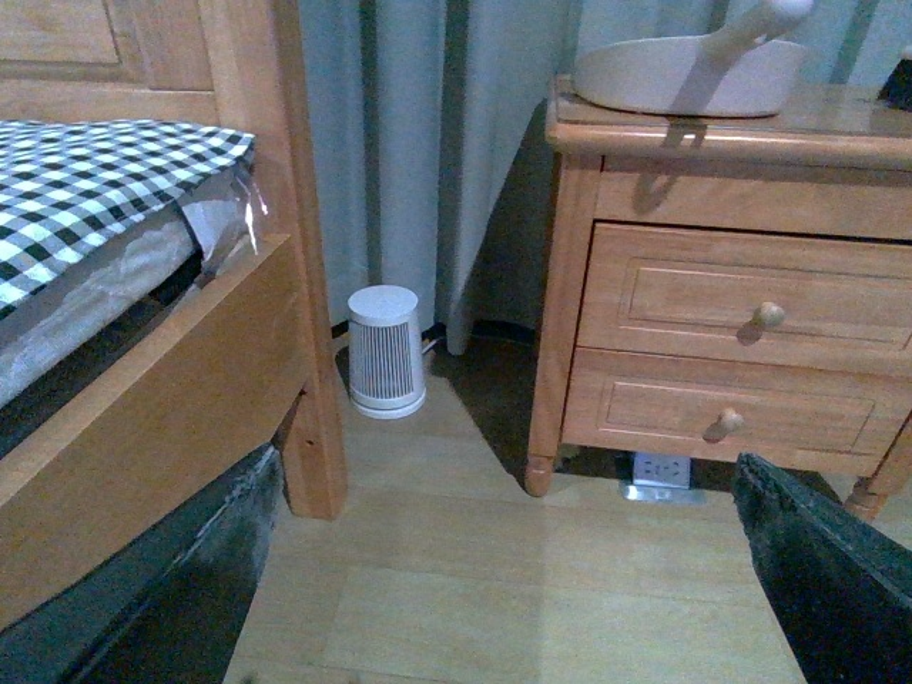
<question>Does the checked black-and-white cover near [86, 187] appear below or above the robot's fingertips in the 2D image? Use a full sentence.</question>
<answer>The checked black-and-white cover near [86, 187] appears above the robot's fingertips in the 2D image.</answer>
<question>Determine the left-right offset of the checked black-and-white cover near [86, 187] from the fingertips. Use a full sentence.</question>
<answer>Lining my fingers up with the checked black-and-white cover takes a sideways move of 219 mm to the left.</answer>
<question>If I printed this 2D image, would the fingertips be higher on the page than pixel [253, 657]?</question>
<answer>Yes.</answer>
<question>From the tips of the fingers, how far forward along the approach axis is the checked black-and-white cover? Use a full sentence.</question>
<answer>In the gripper's forward direction, the gap from the tips to the checked black-and-white cover measures 247 mm.</answer>
